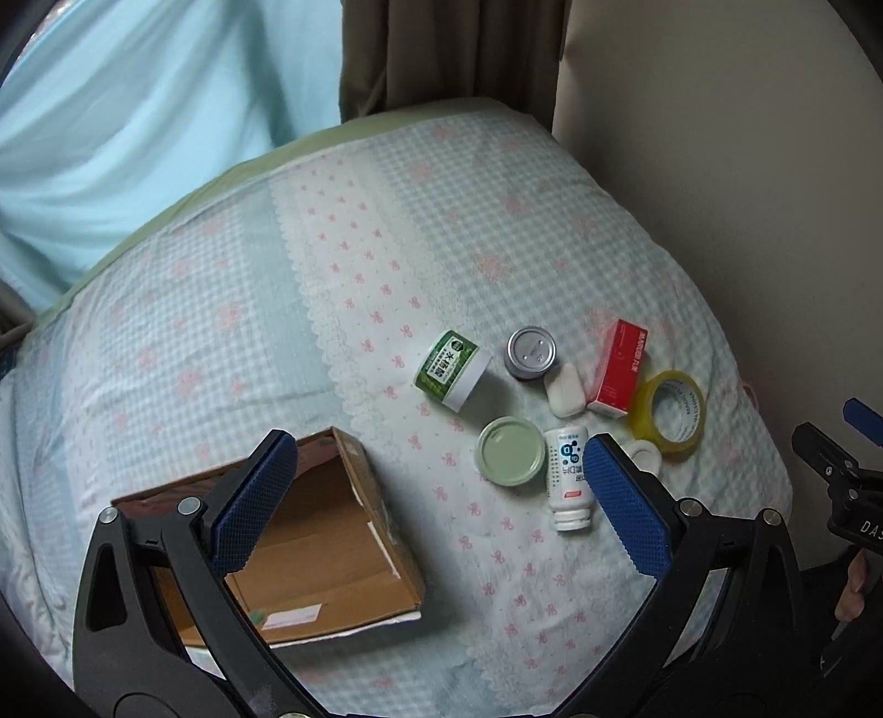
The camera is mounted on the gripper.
how far between the green-lidded jar @ (455, 365) and the red carton @ (611, 392)
0.173 m.

Please work out how wide the green-lidded jar @ (455, 365) is.
0.052 m.

Compute the norm of the vector from the white pill bottle @ (568, 492) to the cardboard box @ (329, 569).
0.260 m.

